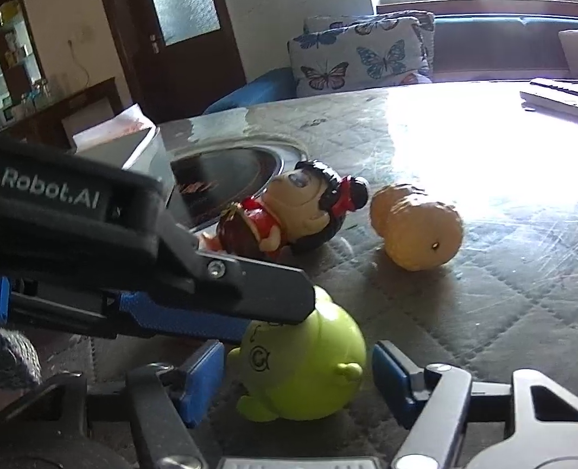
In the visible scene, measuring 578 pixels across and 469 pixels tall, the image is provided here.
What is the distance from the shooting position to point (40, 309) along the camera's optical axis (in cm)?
13.4

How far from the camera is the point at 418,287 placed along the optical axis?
0.687 feet

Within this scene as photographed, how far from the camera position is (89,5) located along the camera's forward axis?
7.068 ft

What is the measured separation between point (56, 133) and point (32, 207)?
3.09 m

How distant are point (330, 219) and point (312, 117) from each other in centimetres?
35.0

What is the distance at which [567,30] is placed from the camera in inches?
52.34

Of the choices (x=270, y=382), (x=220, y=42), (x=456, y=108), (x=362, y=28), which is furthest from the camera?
(x=220, y=42)

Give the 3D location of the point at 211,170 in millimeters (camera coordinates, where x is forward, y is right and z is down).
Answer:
(465, -90, -75)

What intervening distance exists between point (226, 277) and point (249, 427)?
8.2 cm

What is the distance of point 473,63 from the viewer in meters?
1.60

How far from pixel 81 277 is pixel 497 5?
2443 millimetres

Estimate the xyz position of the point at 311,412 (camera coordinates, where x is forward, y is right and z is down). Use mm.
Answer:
(125, 7, 59)

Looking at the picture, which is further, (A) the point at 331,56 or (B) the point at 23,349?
(A) the point at 331,56

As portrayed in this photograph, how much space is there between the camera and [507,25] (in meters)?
1.47

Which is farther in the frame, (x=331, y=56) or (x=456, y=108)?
(x=331, y=56)

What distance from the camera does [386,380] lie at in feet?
0.35

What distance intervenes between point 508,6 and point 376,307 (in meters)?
2.35

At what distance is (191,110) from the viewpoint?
2.56 meters

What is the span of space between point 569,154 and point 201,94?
8.130ft

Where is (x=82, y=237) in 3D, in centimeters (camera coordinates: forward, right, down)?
(7.6, -4.3, 0.0)

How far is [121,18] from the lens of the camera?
7.308 feet

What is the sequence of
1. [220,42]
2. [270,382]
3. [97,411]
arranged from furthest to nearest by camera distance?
[220,42]
[270,382]
[97,411]

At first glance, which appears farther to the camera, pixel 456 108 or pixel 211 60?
pixel 211 60
